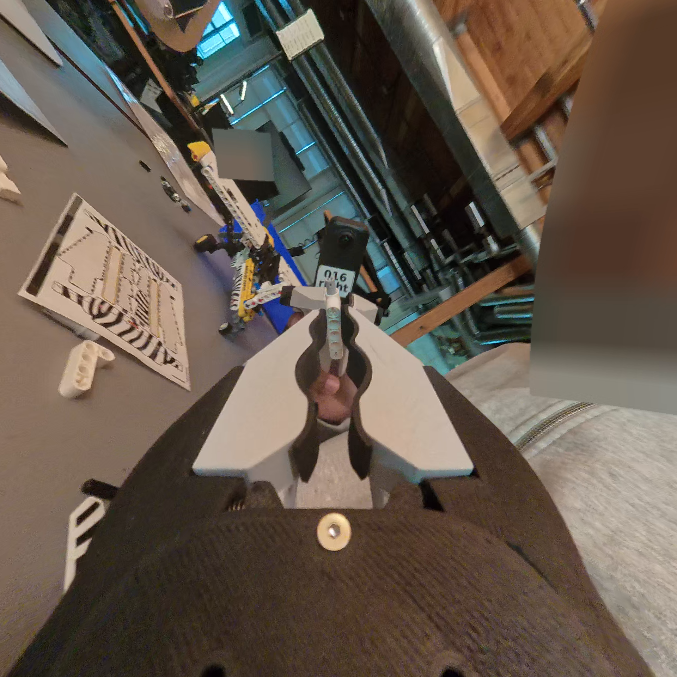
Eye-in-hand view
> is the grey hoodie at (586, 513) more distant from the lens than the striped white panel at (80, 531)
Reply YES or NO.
YES
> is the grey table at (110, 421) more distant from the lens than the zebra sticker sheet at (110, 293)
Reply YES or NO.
NO
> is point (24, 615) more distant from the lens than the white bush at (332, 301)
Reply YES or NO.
NO
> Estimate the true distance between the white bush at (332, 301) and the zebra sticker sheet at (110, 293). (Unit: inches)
The segment joining the white bush at (332, 301) and the zebra sticker sheet at (110, 293) has a length of 6.0 inches.
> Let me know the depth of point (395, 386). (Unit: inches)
The range from the camera to point (395, 386) is 3.4 inches.
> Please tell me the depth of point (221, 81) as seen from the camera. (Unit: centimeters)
The camera sees point (221, 81) at a depth of 496.9 centimeters.
